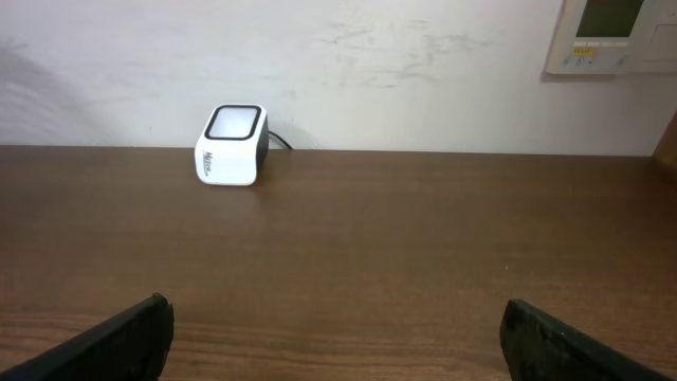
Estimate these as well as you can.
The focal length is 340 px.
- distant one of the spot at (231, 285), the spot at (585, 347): spot at (231, 285)
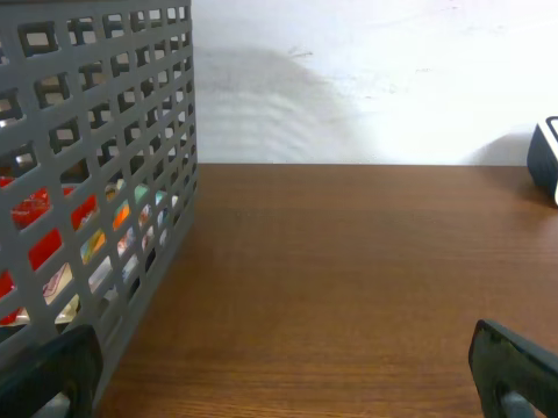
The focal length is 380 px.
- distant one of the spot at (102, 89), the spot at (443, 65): spot at (443, 65)
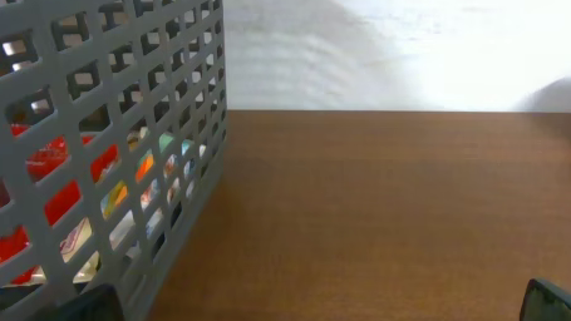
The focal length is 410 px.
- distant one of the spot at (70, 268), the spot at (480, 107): spot at (480, 107)
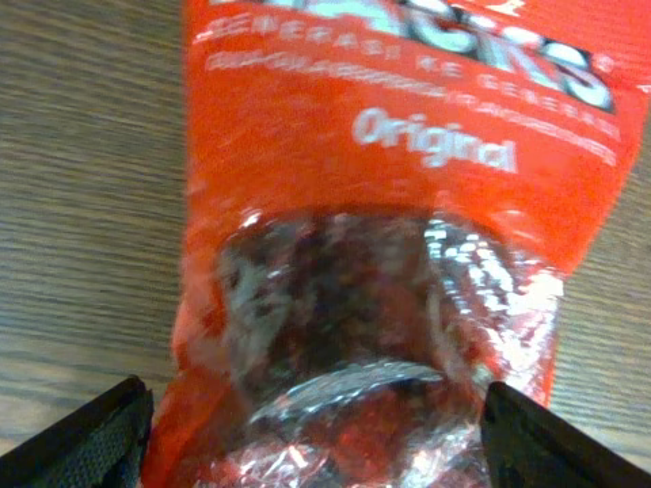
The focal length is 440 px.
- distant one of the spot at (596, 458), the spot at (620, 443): spot at (620, 443)
